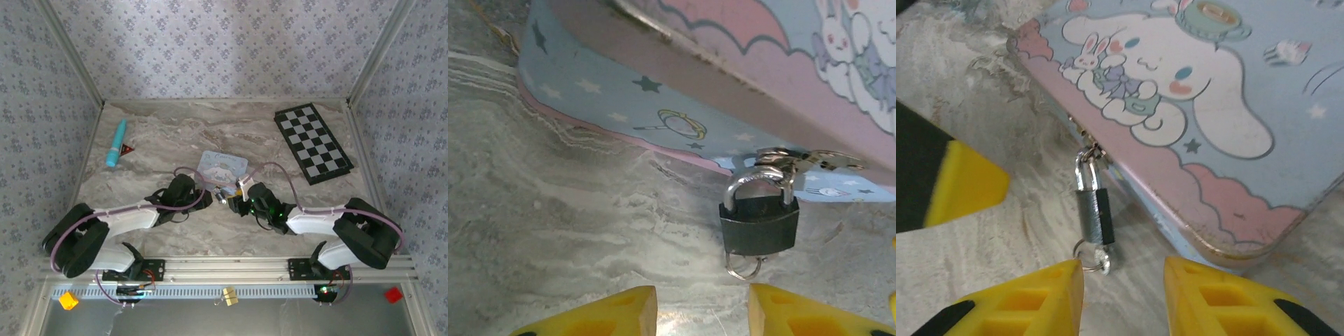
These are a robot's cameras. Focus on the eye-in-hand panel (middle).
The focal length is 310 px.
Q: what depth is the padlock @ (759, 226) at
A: About 115 millimeters.
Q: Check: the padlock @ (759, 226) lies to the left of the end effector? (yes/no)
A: No.
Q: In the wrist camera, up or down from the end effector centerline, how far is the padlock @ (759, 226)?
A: Up by 8 millimeters.
